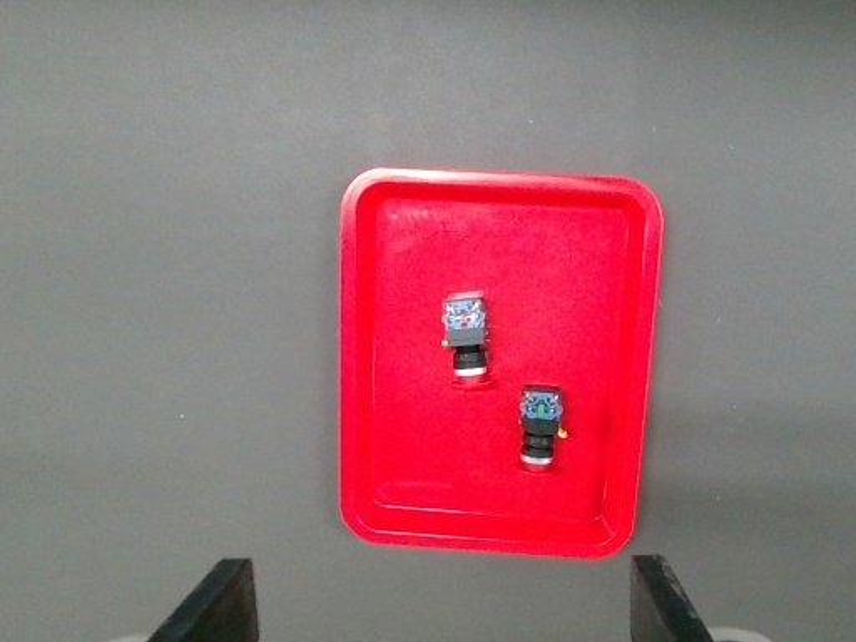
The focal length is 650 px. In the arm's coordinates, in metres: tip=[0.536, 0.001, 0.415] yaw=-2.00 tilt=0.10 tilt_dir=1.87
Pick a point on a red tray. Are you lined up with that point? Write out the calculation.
Red tray: at (557, 248)
Spot straight below the gripper: (509, 353)
Error right in the image ≈ 0.043 m
Error up in the image ≈ 0.092 m
Image right, in the arm's axes = (cos(yaw), sin(yaw)) = (cos(-2.00), sin(-2.00)) = (-0.416, -0.909)
Image up, in the arm's axes = (-sin(yaw), cos(yaw)) = (0.909, -0.416)
Move = error right * image right + error up * image up = 0.043 * (-0.416, -0.909) + 0.092 * (0.909, -0.416) = (0.066, -0.077) m
Goal = tip + move = (0.536, 0.001) + (0.066, -0.077) = (0.602, -0.076) m
Length of the move = sqrt(0.066^2 + (-0.077)^2) = 0.101 m
Lined up (within 0.02 m)? 0.101 >= 0.02, so no
